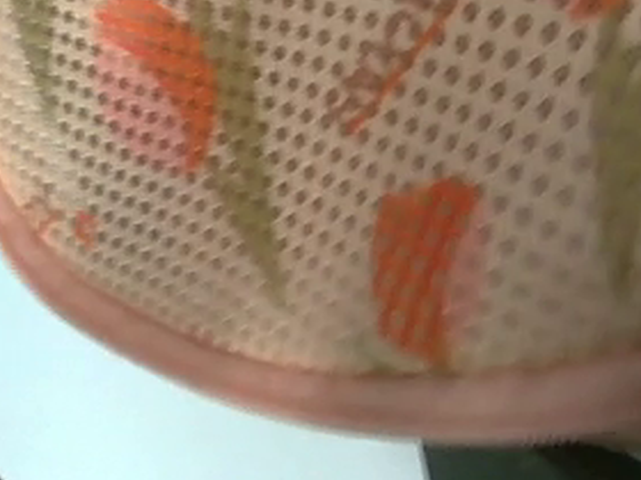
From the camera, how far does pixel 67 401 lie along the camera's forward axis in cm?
29.5

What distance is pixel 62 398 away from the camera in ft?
0.972

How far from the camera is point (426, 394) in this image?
11.0 cm

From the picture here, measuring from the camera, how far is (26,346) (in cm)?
31.2

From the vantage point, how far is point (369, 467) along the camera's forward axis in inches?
7.46

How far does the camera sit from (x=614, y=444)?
10.4 cm

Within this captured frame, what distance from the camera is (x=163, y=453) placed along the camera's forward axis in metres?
0.254

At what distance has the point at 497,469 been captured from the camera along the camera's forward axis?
0.390 ft

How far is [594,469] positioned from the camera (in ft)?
0.327
